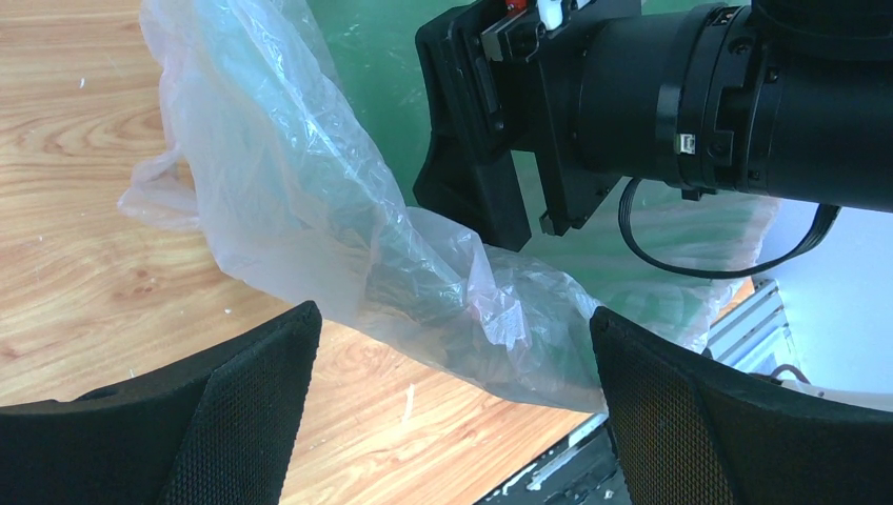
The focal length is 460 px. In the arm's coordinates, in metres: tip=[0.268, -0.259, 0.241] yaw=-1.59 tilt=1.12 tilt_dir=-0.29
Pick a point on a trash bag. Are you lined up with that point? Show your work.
Trash bag: at (296, 107)
Going straight down, the gripper lands at: (452, 313)
Gap right in the image: about -0.058 m
Gap up in the image: about 0.045 m
Image right, in the arm's axes = (cos(yaw), sin(yaw)) = (cos(-1.59), sin(-1.59)) = (-0.019, -1.000)
Image up, in the arm's axes = (-sin(yaw), cos(yaw)) = (1.000, -0.019)
Move = gap right * image right + gap up * image up = -0.058 * (-0.019, -1.000) + 0.045 * (1.000, -0.019) = (0.046, 0.057) m
Target = tip + move = (0.268, -0.259) + (0.046, 0.057) = (0.314, -0.202) m
Distance to move = sqrt(0.046^2 + 0.057^2) = 0.073 m
Lined up (within 0.02 m)? 0.073 >= 0.02, so no
